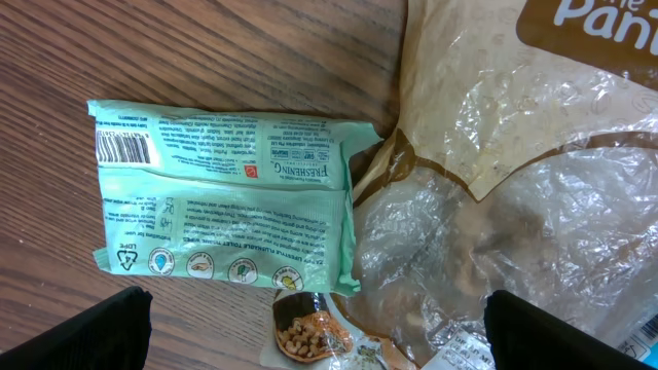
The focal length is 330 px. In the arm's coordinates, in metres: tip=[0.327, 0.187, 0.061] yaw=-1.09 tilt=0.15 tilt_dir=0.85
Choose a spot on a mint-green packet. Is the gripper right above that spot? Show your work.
Mint-green packet: pixel (227, 183)
Where the gripper would land: (331, 247)
Gap right in the picture ≈ -0.041 m
Gap up in the picture ≈ 0.023 m
Picture right, in the arm's axes = (cos(yaw), sin(yaw)) = (cos(-1.09), sin(-1.09)) = (0.462, -0.887)
Picture up, in the arm's axes = (-sin(yaw), cos(yaw)) = (0.887, 0.462)
Move = gap right * picture right + gap up * picture up = -0.041 * (0.462, -0.887) + 0.023 * (0.887, 0.462) = (0.001, 0.047) m
Target = tip + move = (0.327, 0.187) + (0.001, 0.047) = (0.328, 0.234) m
Distance to move = sqrt(0.001^2 + 0.047^2) = 0.047 m
Lined up (within 0.02 m)? 0.047 >= 0.02, so no
